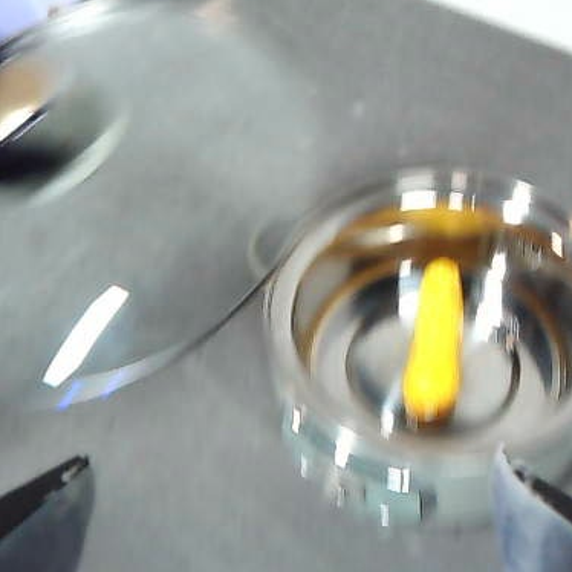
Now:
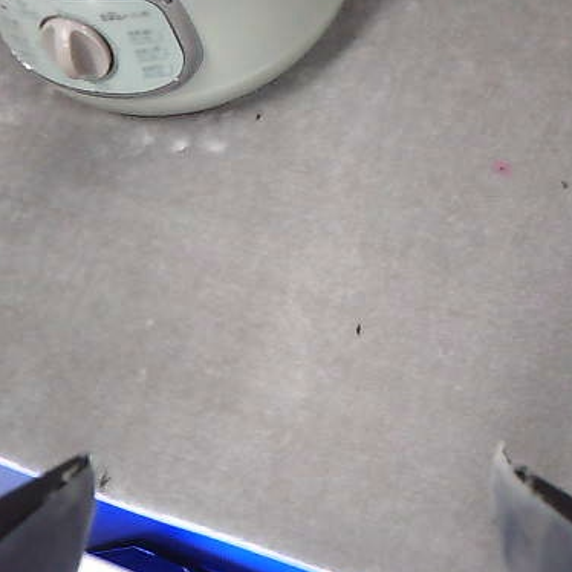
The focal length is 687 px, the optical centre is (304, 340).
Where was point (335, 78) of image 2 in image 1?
hidden
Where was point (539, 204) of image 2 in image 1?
out of view
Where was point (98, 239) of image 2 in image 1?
out of view
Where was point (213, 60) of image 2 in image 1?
[441, 519]
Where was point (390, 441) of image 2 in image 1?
out of view
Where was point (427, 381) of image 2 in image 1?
out of view
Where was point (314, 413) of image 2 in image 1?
out of view
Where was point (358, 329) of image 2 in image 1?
out of view
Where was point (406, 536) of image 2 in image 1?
out of view
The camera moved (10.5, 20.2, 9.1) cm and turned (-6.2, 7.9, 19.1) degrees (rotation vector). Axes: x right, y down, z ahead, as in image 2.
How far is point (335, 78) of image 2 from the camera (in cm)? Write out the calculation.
Match in image 1: hidden, so can't triangulate
Depth ≈ 44.9 cm
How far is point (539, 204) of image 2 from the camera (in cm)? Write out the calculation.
Match in image 1: out of view, so can't triangulate
Depth ≈ 39.9 cm
